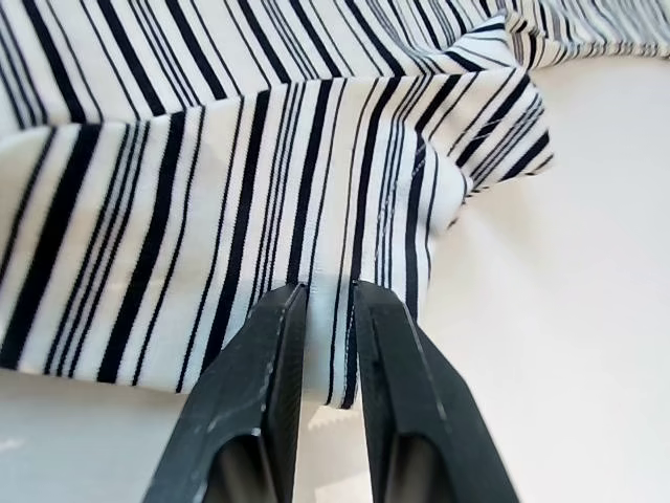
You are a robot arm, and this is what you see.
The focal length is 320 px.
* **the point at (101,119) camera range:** 7.8 centimetres
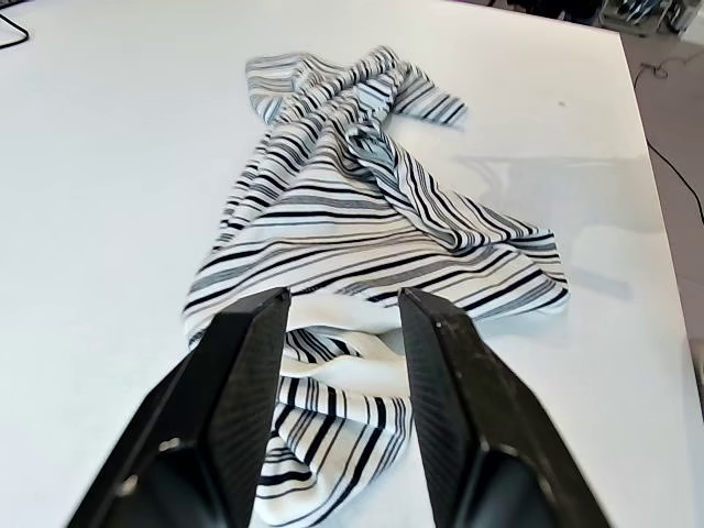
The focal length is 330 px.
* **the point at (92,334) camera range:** 16.8 centimetres
